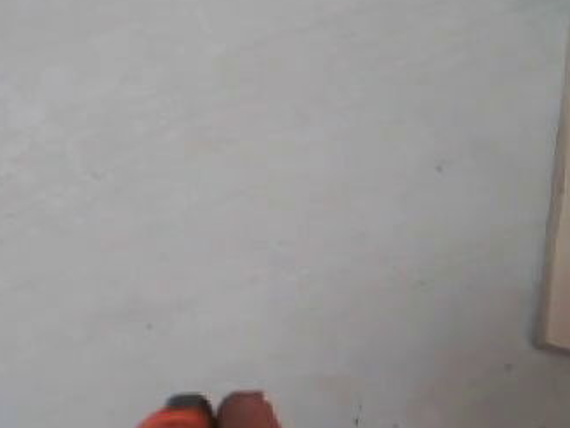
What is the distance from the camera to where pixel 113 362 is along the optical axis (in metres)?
0.22

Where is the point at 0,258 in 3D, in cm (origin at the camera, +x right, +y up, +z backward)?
(-7.4, -1.1, -21.7)

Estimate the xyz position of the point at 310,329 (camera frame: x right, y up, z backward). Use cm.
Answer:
(0.7, -3.1, -23.0)

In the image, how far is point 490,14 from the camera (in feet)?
0.89

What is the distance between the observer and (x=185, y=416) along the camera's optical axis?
0.10 meters

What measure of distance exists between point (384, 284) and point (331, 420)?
0.131 ft

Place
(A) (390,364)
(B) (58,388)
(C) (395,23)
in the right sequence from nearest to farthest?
(B) (58,388) → (A) (390,364) → (C) (395,23)

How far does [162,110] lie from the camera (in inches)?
9.42

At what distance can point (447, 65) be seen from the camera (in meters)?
0.26

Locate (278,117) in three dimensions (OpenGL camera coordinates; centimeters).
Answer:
(-0.2, 2.8, -24.6)

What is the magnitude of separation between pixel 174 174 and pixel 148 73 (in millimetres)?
31

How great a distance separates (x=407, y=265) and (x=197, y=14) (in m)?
0.09

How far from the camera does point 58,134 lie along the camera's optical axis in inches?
9.07

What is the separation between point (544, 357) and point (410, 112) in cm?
7.8

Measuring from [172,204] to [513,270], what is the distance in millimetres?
97

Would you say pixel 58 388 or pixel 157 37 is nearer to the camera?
pixel 58 388

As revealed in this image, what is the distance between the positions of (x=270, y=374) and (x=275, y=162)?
0.06m

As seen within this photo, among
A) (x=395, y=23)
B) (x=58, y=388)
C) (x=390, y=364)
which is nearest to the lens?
(x=58, y=388)

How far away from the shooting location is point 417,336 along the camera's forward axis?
235mm

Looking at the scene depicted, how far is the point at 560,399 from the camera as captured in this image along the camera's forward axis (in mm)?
238

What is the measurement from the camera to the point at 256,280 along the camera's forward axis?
9.07 inches

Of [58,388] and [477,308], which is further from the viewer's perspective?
[477,308]
